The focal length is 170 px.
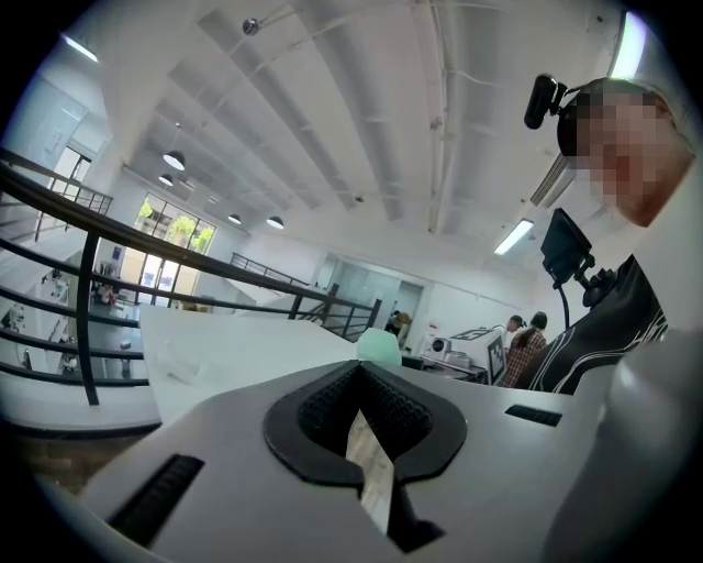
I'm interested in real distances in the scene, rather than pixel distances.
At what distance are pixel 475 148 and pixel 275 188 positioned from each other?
17.715 feet

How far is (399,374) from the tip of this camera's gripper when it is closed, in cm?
2.6

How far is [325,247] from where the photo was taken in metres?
5.16

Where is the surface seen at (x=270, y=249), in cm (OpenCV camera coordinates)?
(-328.2, -121.3, 598.1)

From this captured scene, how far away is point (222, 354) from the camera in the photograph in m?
0.47

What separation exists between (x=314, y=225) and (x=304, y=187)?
1316 millimetres

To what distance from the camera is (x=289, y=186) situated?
435.1cm

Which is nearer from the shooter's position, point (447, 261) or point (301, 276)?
point (447, 261)

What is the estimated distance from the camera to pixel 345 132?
252.8 centimetres

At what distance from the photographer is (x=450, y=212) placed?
3373mm

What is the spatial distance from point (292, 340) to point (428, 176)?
3.25 m

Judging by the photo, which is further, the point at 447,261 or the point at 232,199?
the point at 232,199

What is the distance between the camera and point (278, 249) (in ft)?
19.32

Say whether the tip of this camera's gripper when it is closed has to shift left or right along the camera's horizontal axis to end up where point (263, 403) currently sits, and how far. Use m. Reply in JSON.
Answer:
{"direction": "left", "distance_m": 0.048}

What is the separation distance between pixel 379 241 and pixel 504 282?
136.26 inches

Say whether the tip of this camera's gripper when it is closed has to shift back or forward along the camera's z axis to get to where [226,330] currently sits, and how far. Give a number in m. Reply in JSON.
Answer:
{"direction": "forward", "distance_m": 0.532}

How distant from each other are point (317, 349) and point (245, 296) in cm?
620.1

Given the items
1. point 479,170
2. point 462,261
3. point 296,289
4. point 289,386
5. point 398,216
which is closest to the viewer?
point 289,386

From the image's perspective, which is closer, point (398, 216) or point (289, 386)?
point (289, 386)

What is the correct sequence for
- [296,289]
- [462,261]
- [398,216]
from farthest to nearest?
[398,216]
[462,261]
[296,289]

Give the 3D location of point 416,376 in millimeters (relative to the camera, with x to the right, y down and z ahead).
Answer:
(36, 57, 87)

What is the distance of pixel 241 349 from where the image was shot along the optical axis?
1.853ft

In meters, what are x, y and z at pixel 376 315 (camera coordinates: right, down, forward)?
(0.552, 0.925, 4.337)

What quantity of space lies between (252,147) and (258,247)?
3923mm

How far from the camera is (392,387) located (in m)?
0.07

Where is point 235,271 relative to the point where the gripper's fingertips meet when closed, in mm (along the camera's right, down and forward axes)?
(-731, -109, 766)

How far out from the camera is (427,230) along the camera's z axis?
4233 mm
